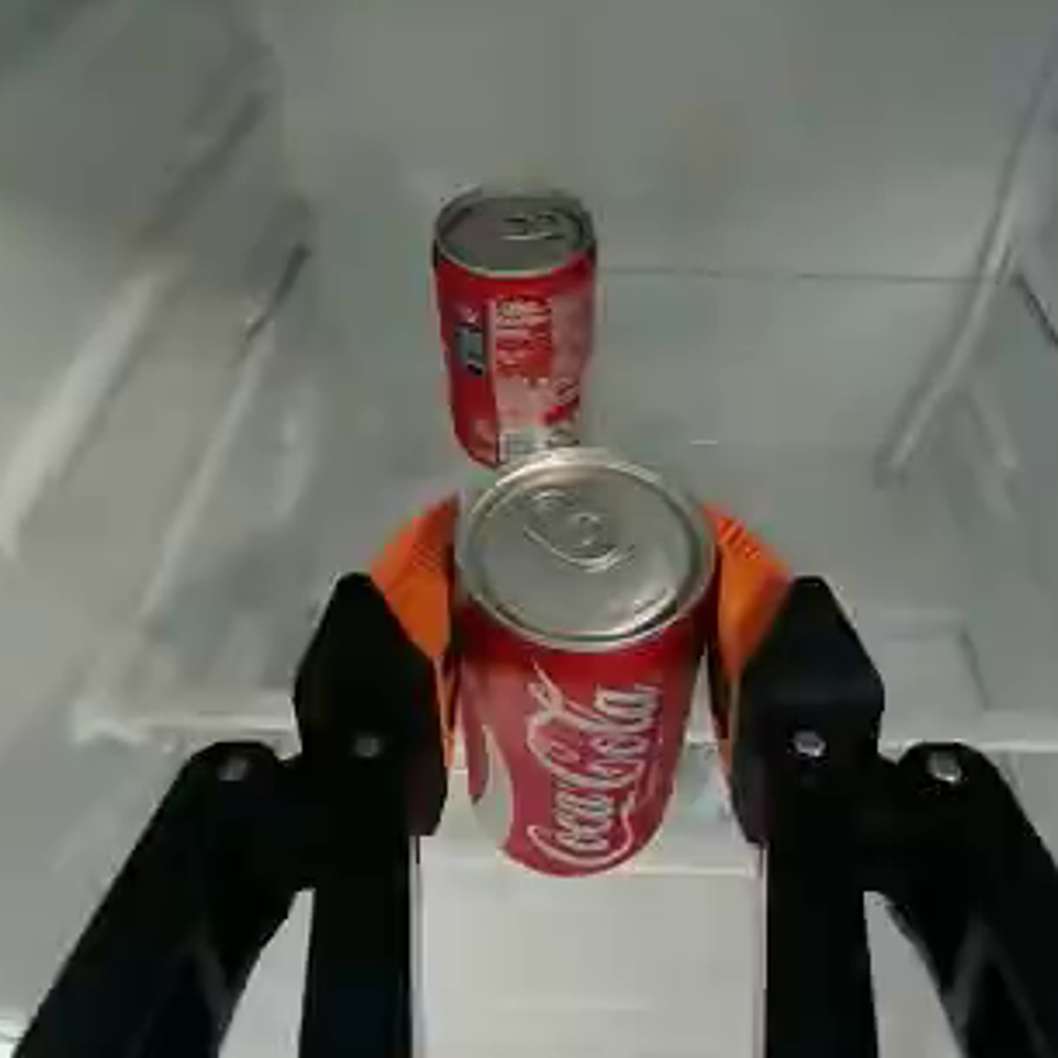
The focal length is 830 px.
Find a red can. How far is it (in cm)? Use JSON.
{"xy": [577, 553], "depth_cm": 15.2}
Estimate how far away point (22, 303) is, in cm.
23.2
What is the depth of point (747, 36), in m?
0.375
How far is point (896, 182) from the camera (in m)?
0.421
